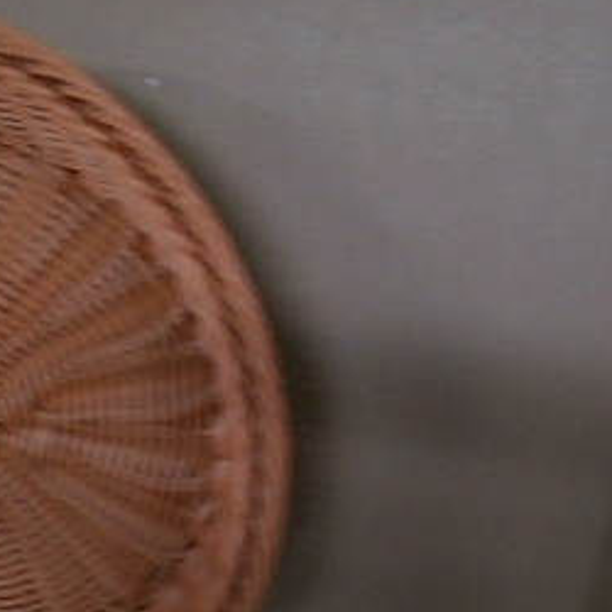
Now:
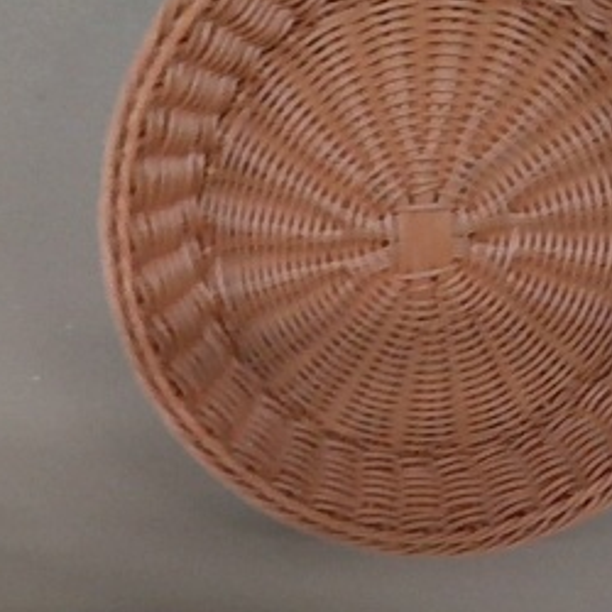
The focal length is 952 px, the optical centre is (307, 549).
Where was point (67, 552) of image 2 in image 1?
out of view
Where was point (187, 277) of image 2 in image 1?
out of view
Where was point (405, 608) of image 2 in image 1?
out of view
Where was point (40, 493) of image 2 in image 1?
out of view
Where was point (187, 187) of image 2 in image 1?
out of view
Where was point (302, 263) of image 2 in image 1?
out of view
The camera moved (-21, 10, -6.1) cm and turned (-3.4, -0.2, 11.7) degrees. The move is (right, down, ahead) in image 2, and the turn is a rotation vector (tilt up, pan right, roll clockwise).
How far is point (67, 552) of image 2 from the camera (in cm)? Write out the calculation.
Same point in image 1: out of view, so can't triangulate
Depth by eye ~ 56.1 cm
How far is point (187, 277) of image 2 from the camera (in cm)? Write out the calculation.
Same point in image 1: out of view, so can't triangulate
Depth by eye ~ 46.3 cm
